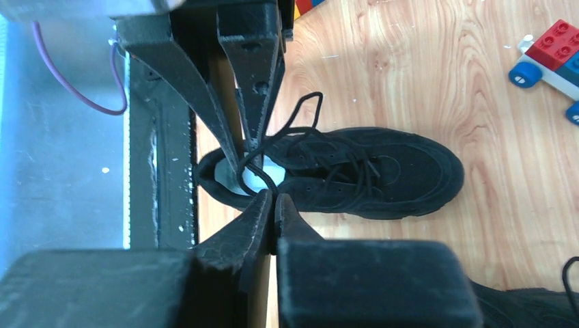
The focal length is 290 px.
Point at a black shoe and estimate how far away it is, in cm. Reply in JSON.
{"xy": [377, 173], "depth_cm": 28.2}
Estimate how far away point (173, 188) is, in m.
0.447
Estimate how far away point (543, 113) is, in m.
0.306
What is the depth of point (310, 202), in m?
0.286
